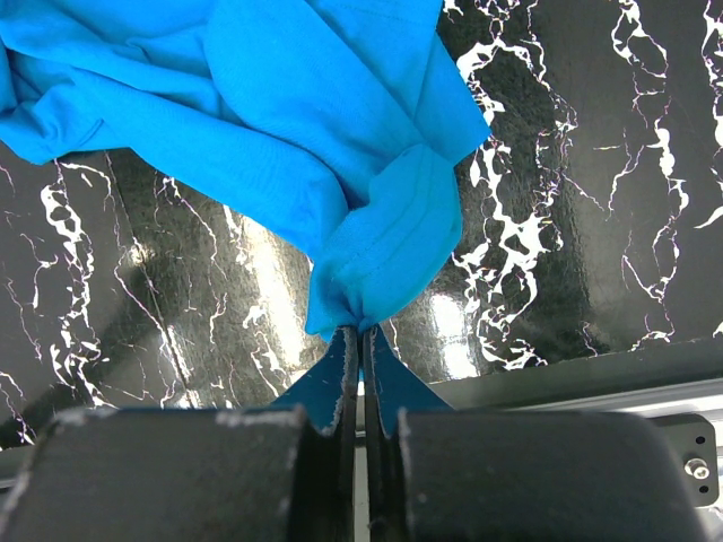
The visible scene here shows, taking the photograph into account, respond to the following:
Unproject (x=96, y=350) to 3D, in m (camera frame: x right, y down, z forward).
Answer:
(-0.215, 0.060, 0.350)

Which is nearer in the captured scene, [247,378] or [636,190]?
[636,190]

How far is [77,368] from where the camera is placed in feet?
1.170

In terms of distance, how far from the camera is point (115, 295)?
1.103 ft

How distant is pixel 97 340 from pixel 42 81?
189 mm

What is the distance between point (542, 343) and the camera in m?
0.307

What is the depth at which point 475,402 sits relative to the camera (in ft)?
1.065

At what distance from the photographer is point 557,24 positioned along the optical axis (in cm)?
25.9

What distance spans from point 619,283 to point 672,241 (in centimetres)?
4.1

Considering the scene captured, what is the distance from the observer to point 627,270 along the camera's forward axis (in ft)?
0.946

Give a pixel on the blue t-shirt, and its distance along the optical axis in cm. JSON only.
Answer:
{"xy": [284, 114], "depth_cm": 25.7}

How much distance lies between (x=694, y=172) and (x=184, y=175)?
317 millimetres

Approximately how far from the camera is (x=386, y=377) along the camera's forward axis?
9.7cm

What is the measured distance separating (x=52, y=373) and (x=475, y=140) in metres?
0.375

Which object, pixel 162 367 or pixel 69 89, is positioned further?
pixel 162 367

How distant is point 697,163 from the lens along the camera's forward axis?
26.8 centimetres

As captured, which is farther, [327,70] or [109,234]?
[109,234]

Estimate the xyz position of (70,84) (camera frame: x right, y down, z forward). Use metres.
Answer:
(-0.190, -0.124, 0.282)
